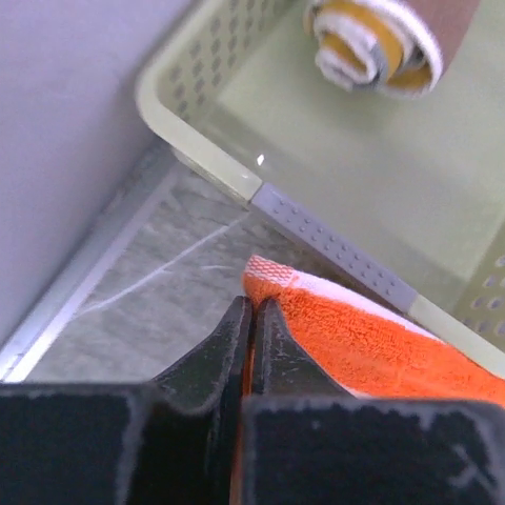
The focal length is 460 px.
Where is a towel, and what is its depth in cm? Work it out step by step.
Location: (388, 39)
Opposite edges: (319, 48), (458, 48)
Apparent size = 458 - 319 = 139 px
Physical size ~ 7.2 cm
Distance from the camera = focal length * physical size / apparent size = 460 * 7.2 / 139 = 23.8 cm
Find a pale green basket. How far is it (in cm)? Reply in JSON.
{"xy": [457, 192], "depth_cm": 28.8}
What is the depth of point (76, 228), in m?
0.24
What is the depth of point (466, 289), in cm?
28.1
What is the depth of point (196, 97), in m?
0.24
